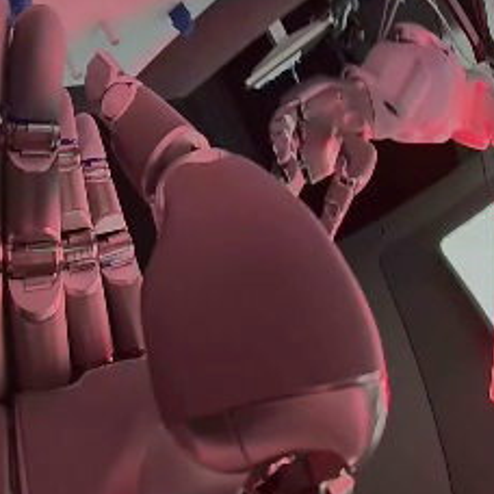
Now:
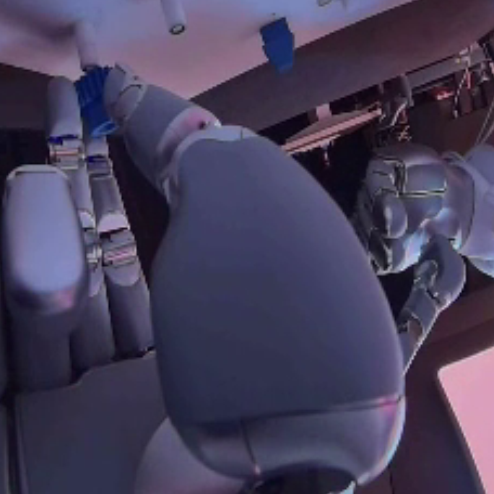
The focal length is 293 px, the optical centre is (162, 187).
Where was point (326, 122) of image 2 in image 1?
[284, 43]
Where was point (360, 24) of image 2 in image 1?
out of view
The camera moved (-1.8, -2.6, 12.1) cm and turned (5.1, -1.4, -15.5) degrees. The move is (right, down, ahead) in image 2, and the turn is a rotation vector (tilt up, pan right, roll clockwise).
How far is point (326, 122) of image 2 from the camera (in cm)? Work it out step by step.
Same point in image 1: (284, 43)
Lens distortion: too large to triangulate
Depth ≈ 139.1 cm
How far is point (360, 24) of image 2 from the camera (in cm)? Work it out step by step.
Same point in image 1: out of view, so can't triangulate
Depth ≈ 20.6 cm
